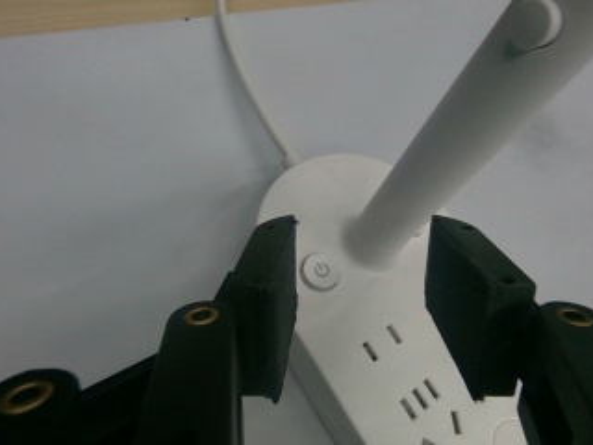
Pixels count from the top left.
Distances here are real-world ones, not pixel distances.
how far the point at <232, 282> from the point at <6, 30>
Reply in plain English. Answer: Around 23.6 centimeters, point to point.
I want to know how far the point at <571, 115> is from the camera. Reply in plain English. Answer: Maybe 32.2 centimeters.
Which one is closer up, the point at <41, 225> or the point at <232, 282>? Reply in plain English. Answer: the point at <232, 282>
